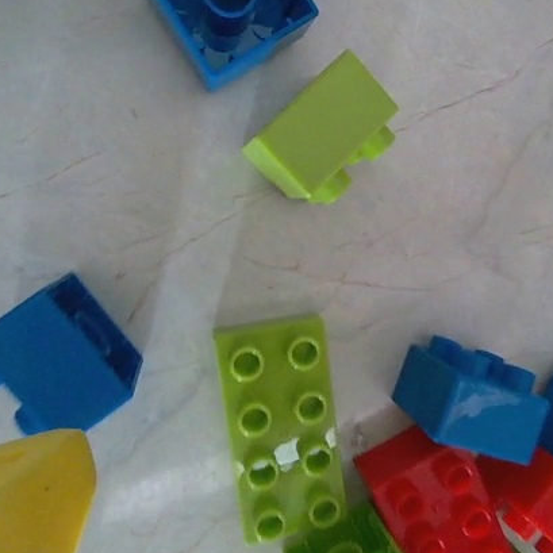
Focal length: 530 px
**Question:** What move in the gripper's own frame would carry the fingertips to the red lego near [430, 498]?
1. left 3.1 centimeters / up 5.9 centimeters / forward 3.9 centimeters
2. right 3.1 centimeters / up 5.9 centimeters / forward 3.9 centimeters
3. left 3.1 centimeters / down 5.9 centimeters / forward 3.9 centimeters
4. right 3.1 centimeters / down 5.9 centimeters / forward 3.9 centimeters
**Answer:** 4

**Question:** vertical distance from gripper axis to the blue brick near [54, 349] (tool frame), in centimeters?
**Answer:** up 0.4 centimeters

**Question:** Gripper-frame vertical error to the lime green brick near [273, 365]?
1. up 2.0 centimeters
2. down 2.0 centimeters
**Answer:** 2

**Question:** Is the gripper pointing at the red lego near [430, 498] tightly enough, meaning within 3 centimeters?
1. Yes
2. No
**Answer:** 2

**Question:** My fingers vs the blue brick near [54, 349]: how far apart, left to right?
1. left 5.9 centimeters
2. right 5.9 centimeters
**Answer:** 1

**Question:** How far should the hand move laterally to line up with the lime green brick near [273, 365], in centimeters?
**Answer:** left 1.4 centimeters

